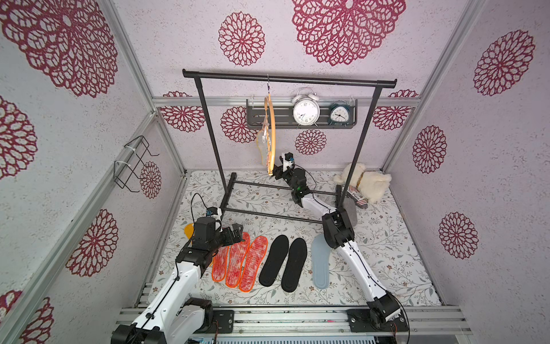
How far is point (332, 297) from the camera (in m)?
0.811
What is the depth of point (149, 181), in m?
0.967
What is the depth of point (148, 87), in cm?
89.4
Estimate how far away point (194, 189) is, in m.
1.155
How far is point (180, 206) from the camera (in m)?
1.087
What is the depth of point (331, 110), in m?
0.909
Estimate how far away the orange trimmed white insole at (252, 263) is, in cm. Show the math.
Edge pixels: (242, 291), (262, 235)
Real span ≈ 24.0 cm
Span in pixels = √((262 - 242)² + (291 - 235)²) = 59 px
Focal length ≈ 210 px
Depth = focal length · real span / span in pixels = 210 · 24.0 / 59 = 85.4 cm
